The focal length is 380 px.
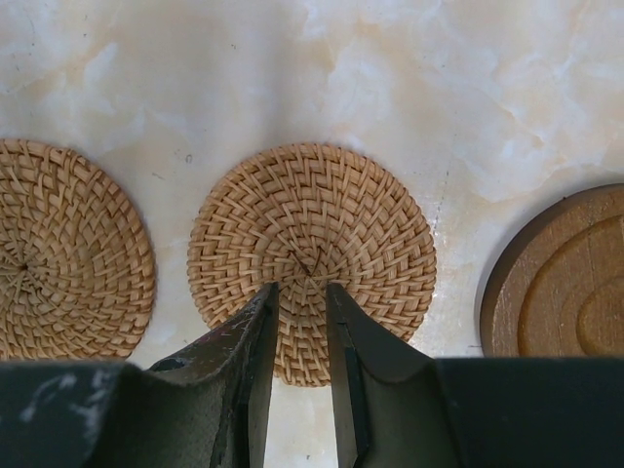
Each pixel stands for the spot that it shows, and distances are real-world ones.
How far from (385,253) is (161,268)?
9.2cm

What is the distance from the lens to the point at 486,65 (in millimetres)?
140

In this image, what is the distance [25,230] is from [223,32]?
112mm

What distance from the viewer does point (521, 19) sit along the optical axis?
13.6 centimetres

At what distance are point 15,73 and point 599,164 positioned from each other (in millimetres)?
227

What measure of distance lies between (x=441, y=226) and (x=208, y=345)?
104mm

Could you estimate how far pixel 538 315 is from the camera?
14.8 centimetres

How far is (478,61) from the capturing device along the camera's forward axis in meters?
0.14

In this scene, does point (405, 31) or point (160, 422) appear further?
point (405, 31)

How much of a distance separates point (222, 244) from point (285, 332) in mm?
44

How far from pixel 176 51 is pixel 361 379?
134 mm

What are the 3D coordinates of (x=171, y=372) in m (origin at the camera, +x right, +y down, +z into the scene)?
(-0.024, 0.024, 0.066)

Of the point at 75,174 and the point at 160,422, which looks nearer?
the point at 160,422

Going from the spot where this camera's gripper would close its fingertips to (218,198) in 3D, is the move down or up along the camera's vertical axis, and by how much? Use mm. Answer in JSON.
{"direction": "up", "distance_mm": 35}

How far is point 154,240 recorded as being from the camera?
0.16 metres

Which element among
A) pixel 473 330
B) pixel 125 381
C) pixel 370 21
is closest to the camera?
pixel 125 381

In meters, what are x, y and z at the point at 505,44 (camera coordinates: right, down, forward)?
(0.071, -0.070, 0.138)

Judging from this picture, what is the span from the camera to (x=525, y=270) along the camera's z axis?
14.4cm

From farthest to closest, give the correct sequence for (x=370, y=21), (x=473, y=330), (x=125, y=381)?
(x=473, y=330)
(x=370, y=21)
(x=125, y=381)

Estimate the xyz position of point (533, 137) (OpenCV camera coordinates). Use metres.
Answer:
(0.084, -0.038, 0.144)

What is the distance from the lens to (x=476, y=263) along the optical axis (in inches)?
6.07

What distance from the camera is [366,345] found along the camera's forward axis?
84mm

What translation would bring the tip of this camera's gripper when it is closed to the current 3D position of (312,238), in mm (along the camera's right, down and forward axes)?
(4, -20, 1)

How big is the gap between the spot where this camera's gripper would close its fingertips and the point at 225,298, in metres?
0.03

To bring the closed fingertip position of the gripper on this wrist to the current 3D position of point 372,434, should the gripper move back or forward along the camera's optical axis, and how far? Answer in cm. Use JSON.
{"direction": "back", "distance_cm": 9.1}

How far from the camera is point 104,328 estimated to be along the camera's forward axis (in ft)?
0.53
